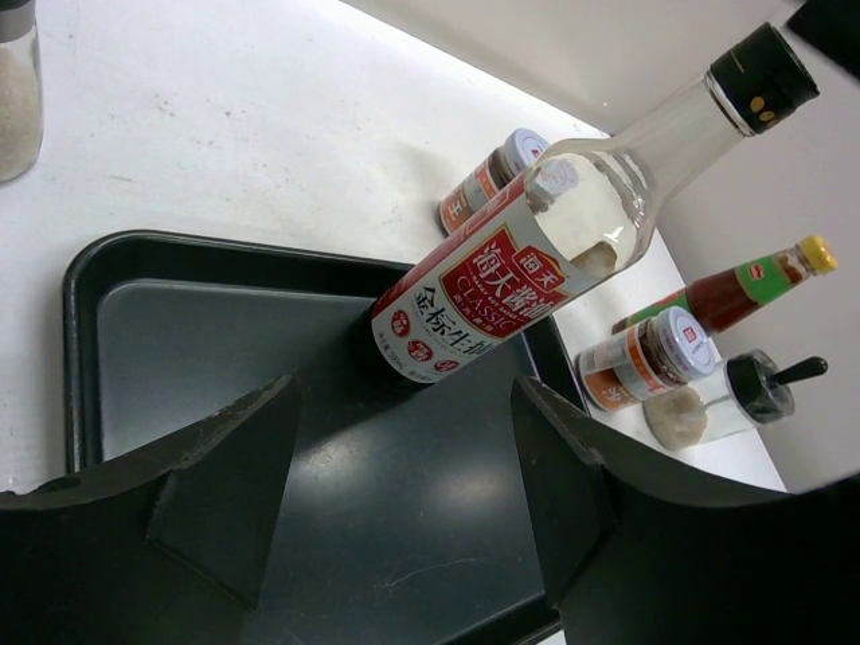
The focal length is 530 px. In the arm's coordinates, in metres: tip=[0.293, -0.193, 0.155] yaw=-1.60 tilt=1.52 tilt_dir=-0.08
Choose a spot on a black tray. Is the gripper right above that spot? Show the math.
Black tray: at (405, 544)
Spot straight below the gripper: (228, 509)
Error right in the image ≈ 0.100 m
Error up in the image ≈ -0.002 m
Image right, in the arm's axes = (cos(yaw), sin(yaw)) = (cos(-1.60), sin(-1.60)) = (-0.029, -1.000)
Image up, in the arm's axes = (-sin(yaw), cos(yaw)) = (1.000, -0.029)
Move = error right × image right + error up × image up = 0.100 × (-0.029, -1.000) + (-0.002) × (1.000, -0.029) = (-0.005, -0.100) m
Target = tip + move = (0.293, -0.193) + (-0.005, -0.100) = (0.288, -0.293) m
Distance to move = √((-0.005)² + (-0.100)²) = 0.100 m
Lined up (within 0.02 m)? 0.100 ≥ 0.02, so no
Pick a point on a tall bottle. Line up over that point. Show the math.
Tall bottle: at (571, 222)
Spot straight below the gripper: (228, 509)
Error right in the image ≈ 0.069 m
Error up in the image ≈ 0.093 m
Image right, in the arm's axes = (cos(yaw), sin(yaw)) = (cos(-1.60), sin(-1.60)) = (-0.029, -1.000)
Image up, in the arm's axes = (-sin(yaw), cos(yaw)) = (1.000, -0.029)
Move = error right × image right + error up × image up = 0.069 × (-0.029, -1.000) + 0.093 × (1.000, -0.029) = (0.091, -0.072) m
Target = tip + move = (0.293, -0.193) + (0.091, -0.072) = (0.384, -0.265) m
Distance to move = √(0.091² + (-0.072)²) = 0.116 m
Already lined up (within 0.02 m)? 0.116 ≥ 0.02, so no
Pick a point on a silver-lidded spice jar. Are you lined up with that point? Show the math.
Silver-lidded spice jar: at (524, 147)
Spot straight below the gripper: (228, 509)
Error right in the image ≈ 0.129 m
Error up in the image ≈ 0.261 m
Image right, in the arm's axes = (cos(yaw), sin(yaw)) = (cos(-1.60), sin(-1.60)) = (-0.029, -1.000)
Image up, in the arm's axes = (-sin(yaw), cos(yaw)) = (1.000, -0.029)
Move = error right × image right + error up × image up = 0.129 × (-0.029, -1.000) + 0.261 × (1.000, -0.029) = (0.257, -0.137) m
Target = tip + move = (0.293, -0.193) + (0.257, -0.137) = (0.550, -0.330) m
Distance to move = √(0.257² + (-0.137)²) = 0.291 m
Lined up (within 0.02 m)? 0.291 ≥ 0.02, so no
